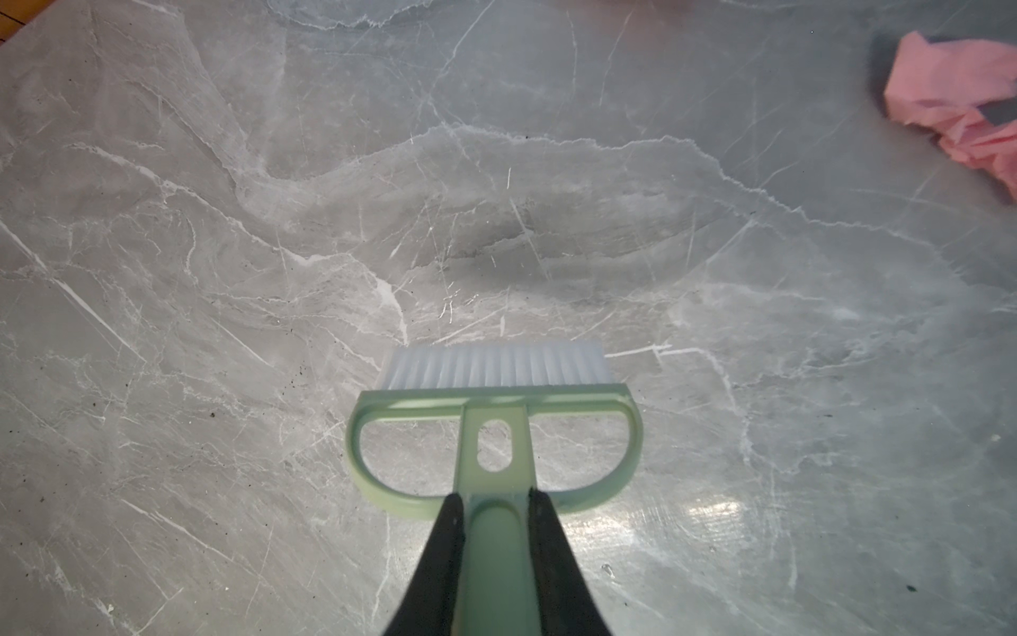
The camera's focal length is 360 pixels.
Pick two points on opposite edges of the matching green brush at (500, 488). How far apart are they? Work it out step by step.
Real size ~ 7.5 cm
Edges: (359, 488), (621, 488)
Apparent size = 621 - 359 = 262 px
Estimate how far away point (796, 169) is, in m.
0.178
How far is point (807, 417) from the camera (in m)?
0.177
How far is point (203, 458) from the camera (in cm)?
28.0
